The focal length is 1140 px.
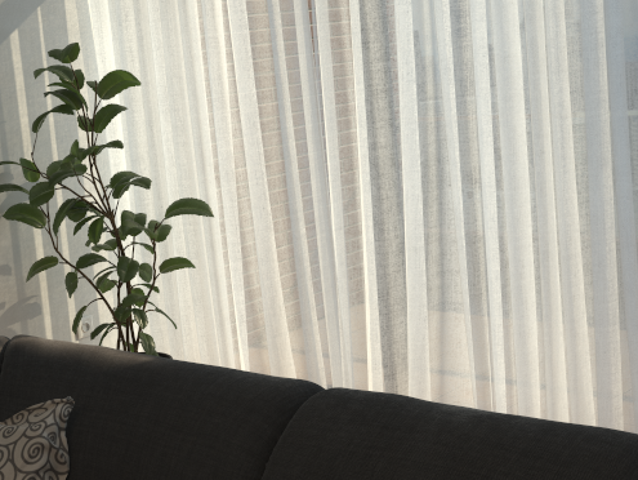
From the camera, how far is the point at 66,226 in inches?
177

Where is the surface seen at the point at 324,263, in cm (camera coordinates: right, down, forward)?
(2, 8, 391)

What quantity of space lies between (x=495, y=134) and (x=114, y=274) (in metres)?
1.91

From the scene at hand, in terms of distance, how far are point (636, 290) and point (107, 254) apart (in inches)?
89.5

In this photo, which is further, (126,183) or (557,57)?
(126,183)

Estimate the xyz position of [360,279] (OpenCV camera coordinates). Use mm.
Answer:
(139, 133, 3897)

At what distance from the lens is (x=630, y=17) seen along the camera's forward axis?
313 centimetres

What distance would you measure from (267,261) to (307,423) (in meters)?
2.15

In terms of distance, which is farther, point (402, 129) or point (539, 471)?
point (402, 129)

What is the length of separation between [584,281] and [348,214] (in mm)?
850

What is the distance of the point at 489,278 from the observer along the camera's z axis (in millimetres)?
3550

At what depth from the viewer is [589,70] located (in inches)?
126

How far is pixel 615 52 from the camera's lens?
3.11 metres

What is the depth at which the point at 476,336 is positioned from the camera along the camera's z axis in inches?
141

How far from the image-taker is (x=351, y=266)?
3.90 metres

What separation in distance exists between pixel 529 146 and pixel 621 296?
0.52 m

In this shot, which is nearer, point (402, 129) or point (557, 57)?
point (557, 57)

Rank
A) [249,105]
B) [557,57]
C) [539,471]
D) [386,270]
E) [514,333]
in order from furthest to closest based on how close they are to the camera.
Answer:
[249,105], [386,270], [514,333], [557,57], [539,471]

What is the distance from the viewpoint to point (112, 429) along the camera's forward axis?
2.24 metres

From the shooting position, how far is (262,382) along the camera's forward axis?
2.16 m

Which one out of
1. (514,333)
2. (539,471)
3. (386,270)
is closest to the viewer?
(539,471)

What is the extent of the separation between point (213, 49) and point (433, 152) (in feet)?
3.07

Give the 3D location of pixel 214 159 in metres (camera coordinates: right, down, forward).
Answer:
(-0.39, -0.30, 4.28)
